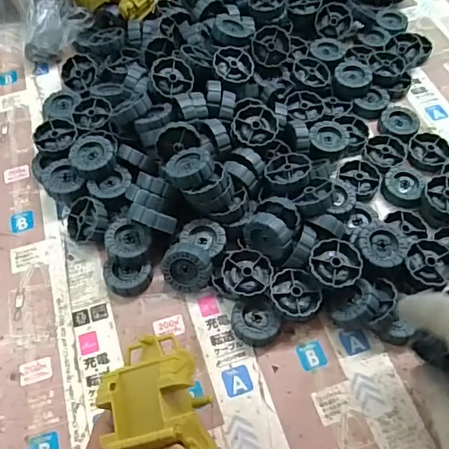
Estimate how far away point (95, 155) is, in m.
0.40
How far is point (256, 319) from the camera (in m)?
0.35
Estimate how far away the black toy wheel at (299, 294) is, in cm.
36.2
